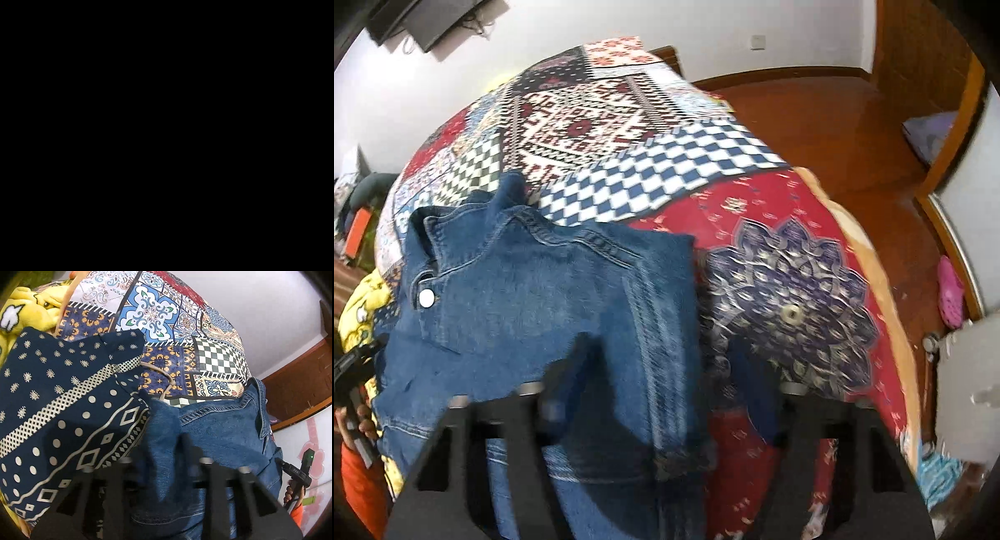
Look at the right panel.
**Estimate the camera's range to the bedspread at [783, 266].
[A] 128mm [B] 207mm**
A

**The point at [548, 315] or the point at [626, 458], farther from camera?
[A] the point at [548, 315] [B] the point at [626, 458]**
A

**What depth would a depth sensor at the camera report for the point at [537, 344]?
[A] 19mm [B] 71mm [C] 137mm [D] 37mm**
C

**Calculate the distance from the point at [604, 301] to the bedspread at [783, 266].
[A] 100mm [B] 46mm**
A

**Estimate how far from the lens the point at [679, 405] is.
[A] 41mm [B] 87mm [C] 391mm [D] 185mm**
B

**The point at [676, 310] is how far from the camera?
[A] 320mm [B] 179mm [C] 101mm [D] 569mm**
C

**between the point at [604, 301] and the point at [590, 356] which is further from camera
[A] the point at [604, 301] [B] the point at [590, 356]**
A

